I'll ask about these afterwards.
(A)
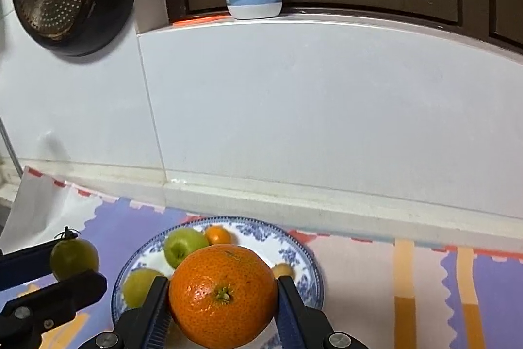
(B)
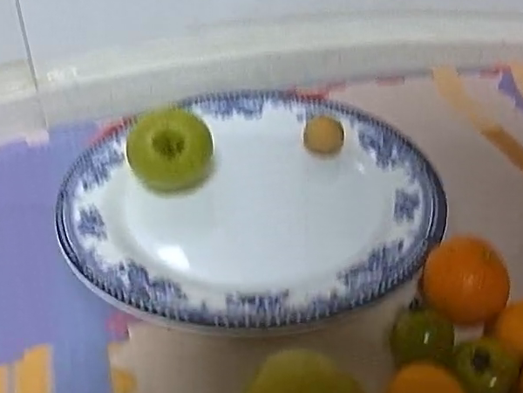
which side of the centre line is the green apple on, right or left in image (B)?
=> Left
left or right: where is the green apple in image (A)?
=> Left
